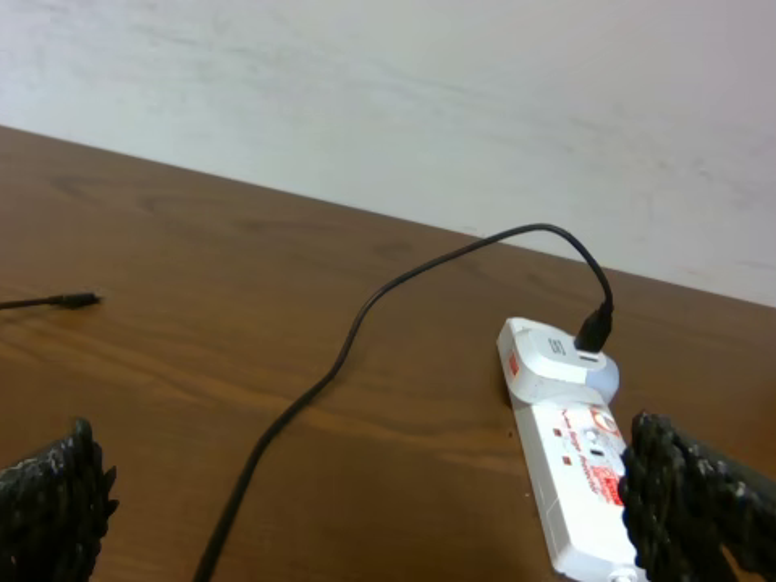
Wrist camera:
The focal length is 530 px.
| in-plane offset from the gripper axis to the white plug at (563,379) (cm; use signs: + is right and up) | +13.3, -12.2 |
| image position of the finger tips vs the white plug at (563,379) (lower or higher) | lower |
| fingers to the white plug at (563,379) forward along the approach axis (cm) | 21.3 |
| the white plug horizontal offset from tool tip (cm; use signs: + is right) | +13.3 |
